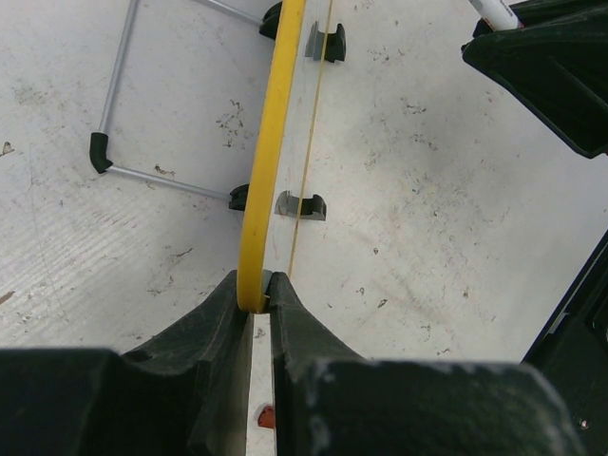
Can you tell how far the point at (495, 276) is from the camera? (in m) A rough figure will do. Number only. 0.42
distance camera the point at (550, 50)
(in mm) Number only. 189
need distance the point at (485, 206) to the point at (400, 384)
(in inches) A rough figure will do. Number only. 17
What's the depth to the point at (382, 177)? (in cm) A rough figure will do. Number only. 37
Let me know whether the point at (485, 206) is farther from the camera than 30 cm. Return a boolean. true
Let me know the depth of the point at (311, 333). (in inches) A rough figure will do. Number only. 3
